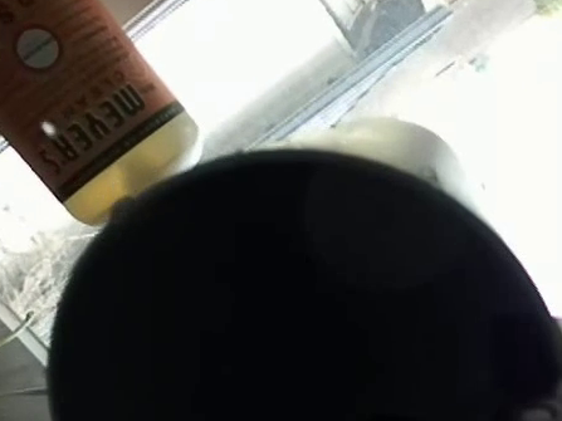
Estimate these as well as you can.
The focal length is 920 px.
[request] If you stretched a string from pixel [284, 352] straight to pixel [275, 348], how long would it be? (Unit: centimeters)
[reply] 0.3
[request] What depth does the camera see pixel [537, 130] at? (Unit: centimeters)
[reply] 50.3
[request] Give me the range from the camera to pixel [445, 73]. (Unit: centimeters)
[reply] 49.7
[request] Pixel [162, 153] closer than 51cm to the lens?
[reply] Yes
